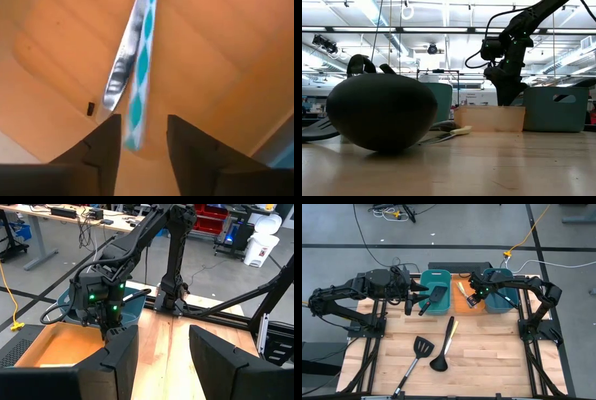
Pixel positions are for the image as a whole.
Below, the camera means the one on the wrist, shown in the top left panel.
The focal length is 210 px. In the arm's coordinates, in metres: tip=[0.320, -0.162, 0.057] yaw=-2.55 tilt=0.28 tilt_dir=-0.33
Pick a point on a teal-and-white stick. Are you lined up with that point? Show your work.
Teal-and-white stick: pixel (141, 75)
Where the gripper would land: (154, 99)
Error right in the picture ≈ -0.010 m
Error up in the picture ≈ 0.019 m
Picture right, in the arm's axes = (cos(yaw), sin(yaw)) = (cos(-2.55), sin(-2.55)) = (-0.830, -0.558)
Picture up, in the arm's axes = (-sin(yaw), cos(yaw)) = (0.558, -0.830)
Move = error right · picture right + error up · picture up = -0.010 · (-0.830, -0.558) + 0.019 · (0.558, -0.830) = (0.019, -0.010) m
Goal = tip + move = (0.320, -0.162) + (0.019, -0.010) = (0.339, -0.172) m
Length of the move = √(0.019² + (-0.010)²) = 0.021 m
Lined up (within 0.02 m)? 0.021 ≥ 0.02, so no
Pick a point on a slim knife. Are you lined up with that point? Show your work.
Slim knife: pixel (124, 65)
Where the gripper would land: (154, 99)
Error right in the picture ≈ -0.025 m
Error up in the picture ≈ 0.026 m
Picture right, in the arm's axes = (cos(yaw), sin(yaw)) = (cos(-2.55), sin(-2.55)) = (-0.830, -0.558)
Picture up, in the arm's axes = (-sin(yaw), cos(yaw)) = (0.558, -0.830)
Move = error right · picture right + error up · picture up = -0.025 · (-0.830, -0.558) + 0.026 · (0.558, -0.830) = (0.035, -0.008) m
Goal = tip + move = (0.320, -0.162) + (0.035, -0.008) = (0.355, -0.170) m
Length of the move = √(0.035² + (-0.008)²) = 0.036 m
Lined up (within 0.02 m)? 0.036 ≥ 0.02, so no
